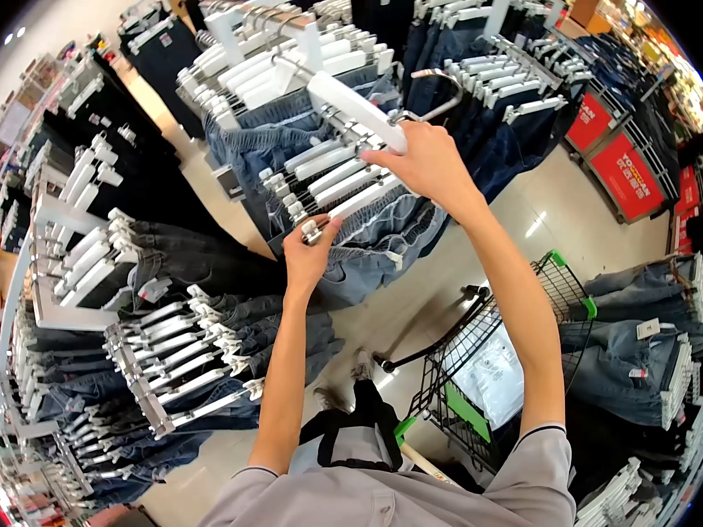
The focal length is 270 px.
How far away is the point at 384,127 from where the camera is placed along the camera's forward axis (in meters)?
0.273

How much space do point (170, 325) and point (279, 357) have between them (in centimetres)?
21.7

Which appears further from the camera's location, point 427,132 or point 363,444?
point 363,444

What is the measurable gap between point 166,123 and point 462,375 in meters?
2.816

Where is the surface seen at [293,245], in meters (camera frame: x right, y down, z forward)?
(-0.091, -0.028, 0.415)

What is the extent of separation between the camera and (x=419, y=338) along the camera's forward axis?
145.1 centimetres

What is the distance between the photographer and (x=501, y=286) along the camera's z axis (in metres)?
0.272

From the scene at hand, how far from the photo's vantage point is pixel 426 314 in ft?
5.018

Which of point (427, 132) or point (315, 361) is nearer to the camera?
point (427, 132)

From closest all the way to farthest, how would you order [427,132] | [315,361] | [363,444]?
[427,132] < [363,444] < [315,361]

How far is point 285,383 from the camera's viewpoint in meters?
0.380

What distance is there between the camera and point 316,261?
0.417 meters

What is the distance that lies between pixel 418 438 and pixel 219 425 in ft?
3.943

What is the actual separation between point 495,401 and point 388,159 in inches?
40.82

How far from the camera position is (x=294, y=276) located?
0.417 meters

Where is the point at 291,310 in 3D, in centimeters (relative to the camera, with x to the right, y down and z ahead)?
(-9.4, 7.4, 41.2)

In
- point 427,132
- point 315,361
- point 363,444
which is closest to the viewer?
point 427,132

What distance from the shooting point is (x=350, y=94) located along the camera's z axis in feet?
0.823

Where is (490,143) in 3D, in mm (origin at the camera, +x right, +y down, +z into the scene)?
(368, -320, 590)

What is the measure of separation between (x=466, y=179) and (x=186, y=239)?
1.555ft

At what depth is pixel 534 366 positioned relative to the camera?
260 millimetres

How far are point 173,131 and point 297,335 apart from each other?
2329 mm
